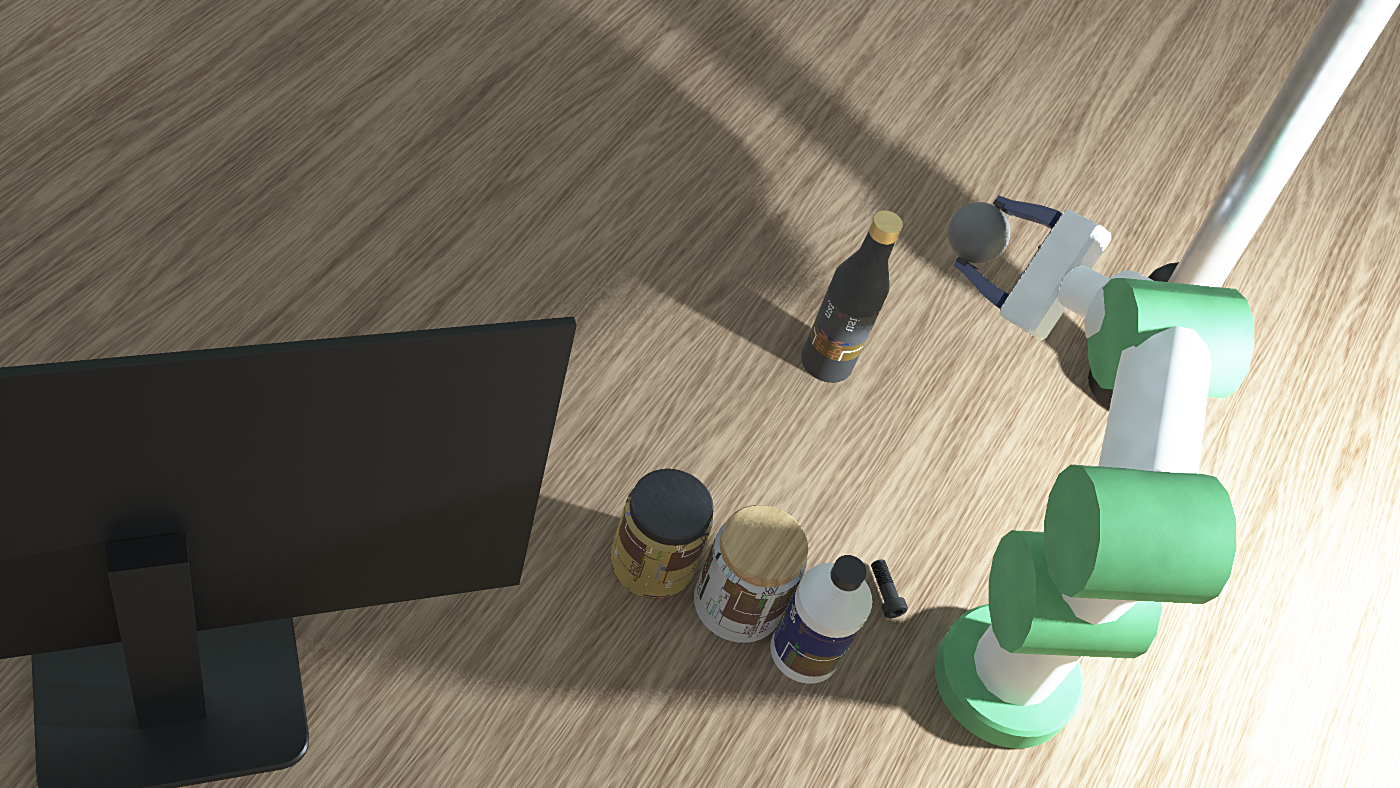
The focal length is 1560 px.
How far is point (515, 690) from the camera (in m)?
1.427
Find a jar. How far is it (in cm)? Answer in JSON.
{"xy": [751, 573], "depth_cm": 140.8}
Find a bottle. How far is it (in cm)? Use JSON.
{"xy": [822, 620], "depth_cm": 140.3}
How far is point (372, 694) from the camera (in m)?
1.397
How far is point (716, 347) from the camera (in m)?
1.714
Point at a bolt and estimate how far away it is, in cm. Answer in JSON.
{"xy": [888, 591], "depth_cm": 154.8}
